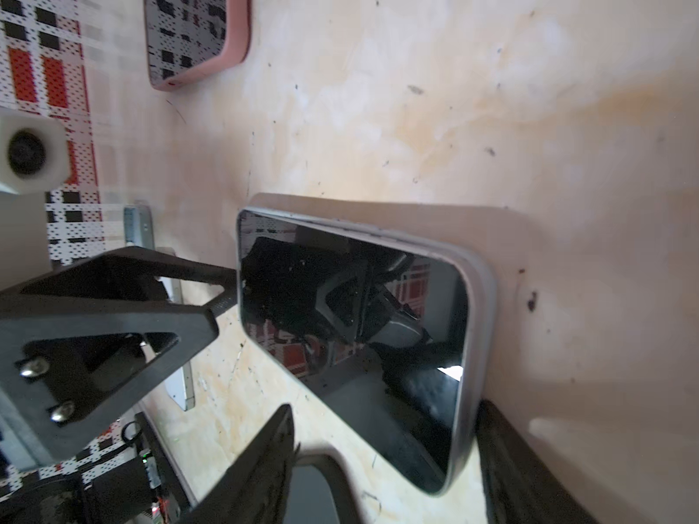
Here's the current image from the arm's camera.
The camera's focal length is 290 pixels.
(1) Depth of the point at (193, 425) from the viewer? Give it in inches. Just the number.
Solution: 12.6
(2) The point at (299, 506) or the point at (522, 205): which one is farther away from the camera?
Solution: point at (299, 506)
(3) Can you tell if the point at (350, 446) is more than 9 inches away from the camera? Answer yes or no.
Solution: No.
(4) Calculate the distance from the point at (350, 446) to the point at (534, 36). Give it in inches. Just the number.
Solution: 6.4
